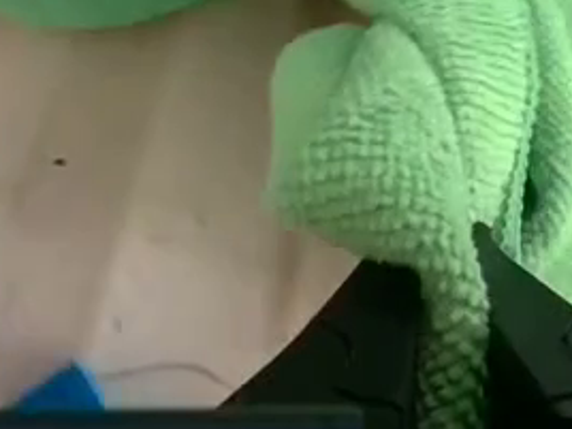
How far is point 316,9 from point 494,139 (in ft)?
0.360

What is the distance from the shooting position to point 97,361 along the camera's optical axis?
0.176 meters

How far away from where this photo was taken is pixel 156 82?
7.68 inches

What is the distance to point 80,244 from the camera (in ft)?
0.598

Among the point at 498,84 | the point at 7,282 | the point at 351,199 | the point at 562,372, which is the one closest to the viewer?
the point at 562,372

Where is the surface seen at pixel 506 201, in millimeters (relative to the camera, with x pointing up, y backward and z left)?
(2, -115, -38)

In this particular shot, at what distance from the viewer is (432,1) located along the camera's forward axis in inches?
4.91

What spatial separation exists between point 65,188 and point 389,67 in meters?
0.105

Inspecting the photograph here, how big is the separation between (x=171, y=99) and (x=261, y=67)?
0.088ft

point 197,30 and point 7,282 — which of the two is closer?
point 7,282

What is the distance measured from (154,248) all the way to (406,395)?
130 mm

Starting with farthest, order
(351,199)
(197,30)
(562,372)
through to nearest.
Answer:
(197,30)
(351,199)
(562,372)

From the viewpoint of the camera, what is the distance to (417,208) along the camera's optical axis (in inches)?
3.47

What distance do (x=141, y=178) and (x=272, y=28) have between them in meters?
0.058

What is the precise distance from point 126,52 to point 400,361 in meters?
0.153

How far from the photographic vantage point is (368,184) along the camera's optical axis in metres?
0.091

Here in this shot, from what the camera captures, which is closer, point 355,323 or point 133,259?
point 355,323

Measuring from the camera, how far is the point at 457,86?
0.370ft

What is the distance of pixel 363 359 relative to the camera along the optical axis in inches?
2.62

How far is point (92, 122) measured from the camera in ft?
0.624

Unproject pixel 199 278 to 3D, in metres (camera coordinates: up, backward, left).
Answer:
(-0.016, -0.184, 0.021)

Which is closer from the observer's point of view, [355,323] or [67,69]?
[355,323]

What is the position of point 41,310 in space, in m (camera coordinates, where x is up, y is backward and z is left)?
(-0.022, -0.177, 0.058)
